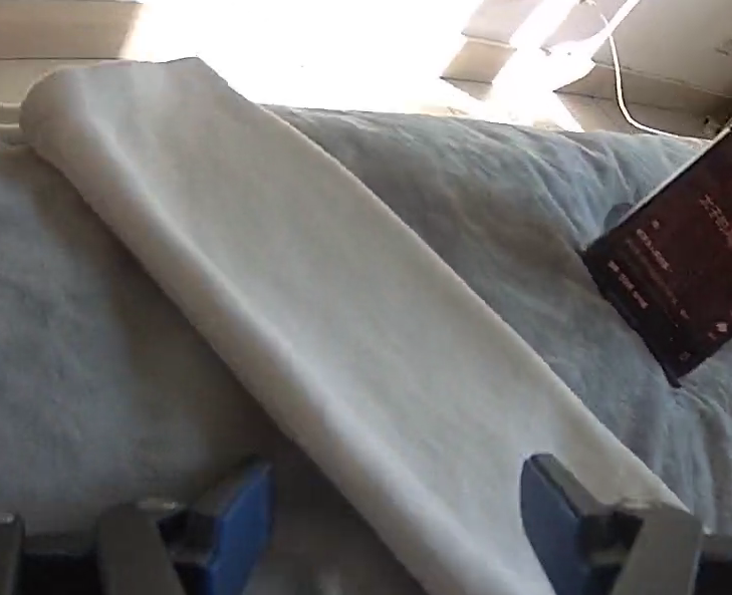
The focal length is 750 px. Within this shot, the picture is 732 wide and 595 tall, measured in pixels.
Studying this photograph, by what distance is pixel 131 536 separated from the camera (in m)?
0.090

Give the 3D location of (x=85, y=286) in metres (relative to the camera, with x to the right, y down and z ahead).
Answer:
(-0.063, -0.002, 0.161)

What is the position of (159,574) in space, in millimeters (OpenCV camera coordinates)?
(-24, 32, 81)

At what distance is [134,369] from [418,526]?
0.071 metres

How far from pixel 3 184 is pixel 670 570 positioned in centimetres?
15.9

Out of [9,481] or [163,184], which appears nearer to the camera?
[9,481]

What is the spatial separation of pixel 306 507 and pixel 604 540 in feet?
0.256

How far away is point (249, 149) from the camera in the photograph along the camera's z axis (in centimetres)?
20.9

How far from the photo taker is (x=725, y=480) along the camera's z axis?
280mm

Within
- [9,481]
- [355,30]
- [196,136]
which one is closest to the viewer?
[9,481]

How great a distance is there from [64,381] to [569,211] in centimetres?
24.2

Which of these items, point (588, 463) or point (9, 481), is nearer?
point (9, 481)

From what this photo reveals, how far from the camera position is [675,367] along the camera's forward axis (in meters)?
0.320

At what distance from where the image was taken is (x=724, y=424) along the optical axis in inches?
11.98

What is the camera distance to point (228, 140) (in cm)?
20.7

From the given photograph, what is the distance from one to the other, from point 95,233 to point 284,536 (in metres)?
0.083

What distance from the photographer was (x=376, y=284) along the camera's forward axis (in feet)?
0.667

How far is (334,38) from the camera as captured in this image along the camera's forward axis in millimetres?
1136

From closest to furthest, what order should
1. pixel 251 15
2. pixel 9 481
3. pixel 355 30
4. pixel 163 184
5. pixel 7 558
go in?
pixel 7 558 < pixel 9 481 < pixel 163 184 < pixel 251 15 < pixel 355 30

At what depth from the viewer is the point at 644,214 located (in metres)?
0.306

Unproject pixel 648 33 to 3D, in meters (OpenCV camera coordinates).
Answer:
(0.655, -0.617, 1.590)

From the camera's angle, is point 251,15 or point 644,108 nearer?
point 251,15

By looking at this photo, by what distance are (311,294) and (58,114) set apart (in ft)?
0.257
